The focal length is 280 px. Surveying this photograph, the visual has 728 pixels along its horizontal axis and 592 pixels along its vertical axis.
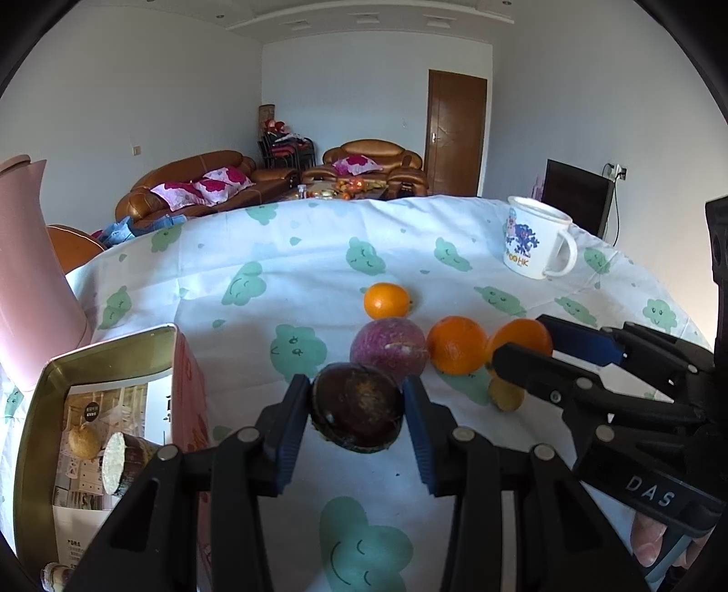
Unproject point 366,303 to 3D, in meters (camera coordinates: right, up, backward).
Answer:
(0.009, 0.007, -0.240)

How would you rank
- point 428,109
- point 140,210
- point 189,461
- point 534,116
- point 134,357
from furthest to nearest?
point 428,109 > point 534,116 > point 140,210 > point 134,357 > point 189,461

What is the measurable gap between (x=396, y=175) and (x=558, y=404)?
3367mm

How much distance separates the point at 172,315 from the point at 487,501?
0.300m

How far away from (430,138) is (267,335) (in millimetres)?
4257

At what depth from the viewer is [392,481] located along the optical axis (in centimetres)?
13.1

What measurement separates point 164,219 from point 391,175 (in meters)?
2.599

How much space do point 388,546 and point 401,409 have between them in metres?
0.076

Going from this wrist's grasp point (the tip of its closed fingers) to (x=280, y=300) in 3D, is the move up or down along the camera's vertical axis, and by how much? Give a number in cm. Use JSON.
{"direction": "up", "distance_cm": 4.5}

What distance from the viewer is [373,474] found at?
0.135 metres

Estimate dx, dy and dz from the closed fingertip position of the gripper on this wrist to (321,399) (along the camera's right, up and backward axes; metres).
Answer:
(-0.013, 0.001, 0.026)

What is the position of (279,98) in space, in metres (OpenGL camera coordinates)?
(-1.210, 3.352, -3.301)

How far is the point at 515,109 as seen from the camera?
2.270m

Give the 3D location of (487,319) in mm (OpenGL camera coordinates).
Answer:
(126, -8, -247)

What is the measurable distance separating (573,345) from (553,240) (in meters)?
0.242

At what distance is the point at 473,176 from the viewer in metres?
3.616

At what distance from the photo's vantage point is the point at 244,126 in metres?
3.145

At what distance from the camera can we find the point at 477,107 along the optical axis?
9.801 feet

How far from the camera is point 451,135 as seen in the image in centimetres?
333.6

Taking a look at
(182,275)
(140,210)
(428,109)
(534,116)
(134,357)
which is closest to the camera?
(134,357)

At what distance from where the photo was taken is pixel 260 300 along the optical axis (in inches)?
10.60

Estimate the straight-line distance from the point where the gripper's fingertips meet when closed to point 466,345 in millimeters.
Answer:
93

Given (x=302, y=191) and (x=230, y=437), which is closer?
(x=230, y=437)

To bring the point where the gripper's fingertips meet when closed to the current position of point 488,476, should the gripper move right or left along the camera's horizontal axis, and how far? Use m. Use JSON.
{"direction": "right", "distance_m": 0.035}

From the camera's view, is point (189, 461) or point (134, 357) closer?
point (189, 461)

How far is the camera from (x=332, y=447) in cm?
14.9
